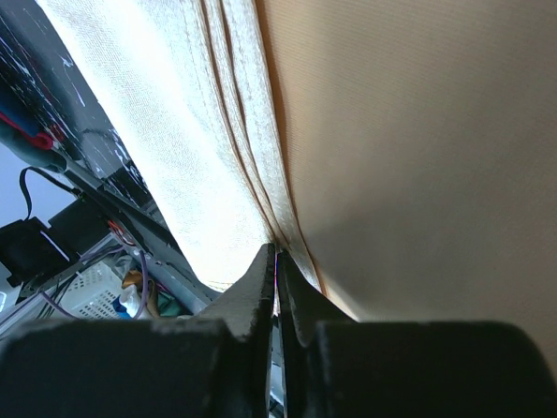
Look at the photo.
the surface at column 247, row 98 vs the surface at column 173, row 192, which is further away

I think the surface at column 173, row 192.

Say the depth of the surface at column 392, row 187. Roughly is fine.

I'd say 8 centimetres.

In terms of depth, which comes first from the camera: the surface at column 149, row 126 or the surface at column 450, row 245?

The surface at column 450, row 245 is closer.

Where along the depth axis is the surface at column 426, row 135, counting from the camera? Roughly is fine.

About 7 centimetres.

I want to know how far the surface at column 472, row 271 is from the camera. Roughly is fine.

About 8 centimetres.

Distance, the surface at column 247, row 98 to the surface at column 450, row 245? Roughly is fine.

My estimate is 6 centimetres.

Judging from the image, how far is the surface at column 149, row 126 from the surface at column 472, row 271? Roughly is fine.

About 13 centimetres.

